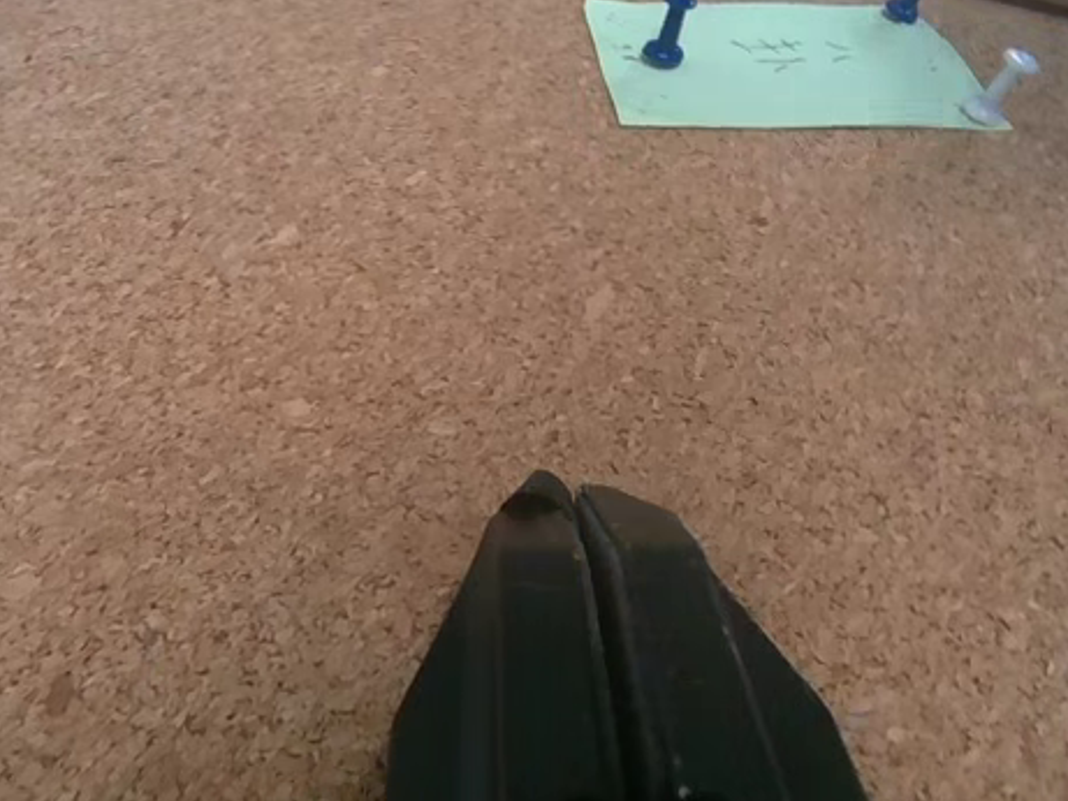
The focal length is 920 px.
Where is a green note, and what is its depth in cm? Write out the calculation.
Position in the image: (767, 65)
Opposite edges: (600, 62), (966, 65)
Apparent size = √((966 - 600)² + (65 - 62)²) = 366 px
Actual size ≈ 7.5 cm
Distance from the camera = focal length × actual size / apparent size = 920 × 7.5 / 366 = 18.9 cm
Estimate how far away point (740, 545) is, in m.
0.11
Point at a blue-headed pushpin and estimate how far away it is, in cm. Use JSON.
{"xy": [661, 49], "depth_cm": 17.8}
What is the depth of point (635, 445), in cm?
11.5
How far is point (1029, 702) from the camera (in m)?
0.10
